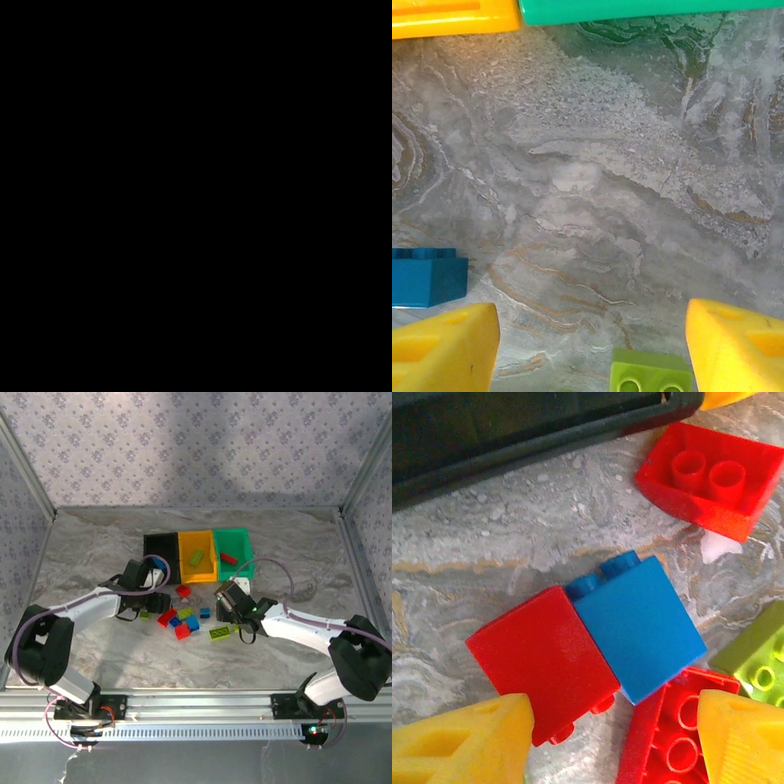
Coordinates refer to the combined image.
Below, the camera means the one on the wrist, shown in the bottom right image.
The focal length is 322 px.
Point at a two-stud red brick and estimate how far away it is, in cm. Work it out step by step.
Position in the image: (709, 478)
Edges: (689, 521), (725, 433)
Size in pixels = √((725 - 689)² + (521 - 433)²) = 95 px
Actual size ≈ 3.6 cm
Distance = focal length · actual size / size in pixels = 322 · 3.6 / 95 = 12.2 cm
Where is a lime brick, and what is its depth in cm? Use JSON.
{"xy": [779, 654], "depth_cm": 12.9}
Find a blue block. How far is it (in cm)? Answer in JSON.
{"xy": [639, 624], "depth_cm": 10.5}
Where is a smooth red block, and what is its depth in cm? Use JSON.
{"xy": [542, 657], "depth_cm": 9.6}
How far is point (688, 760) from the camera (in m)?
0.119
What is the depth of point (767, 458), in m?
0.118
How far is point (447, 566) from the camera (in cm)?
11.8
